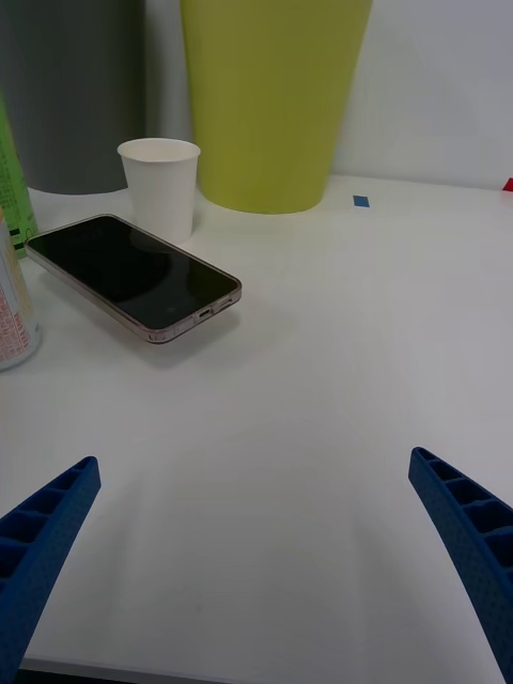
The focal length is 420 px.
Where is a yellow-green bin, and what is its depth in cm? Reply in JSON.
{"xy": [267, 100], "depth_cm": 40.2}
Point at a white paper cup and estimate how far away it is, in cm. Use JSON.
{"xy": [160, 182], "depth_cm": 35.7}
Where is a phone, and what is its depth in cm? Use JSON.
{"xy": [157, 291], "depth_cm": 27.2}
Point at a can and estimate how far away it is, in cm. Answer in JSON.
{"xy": [20, 333], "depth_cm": 25.2}
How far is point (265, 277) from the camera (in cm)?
37.0
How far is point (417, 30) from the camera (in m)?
0.504
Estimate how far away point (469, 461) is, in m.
0.231
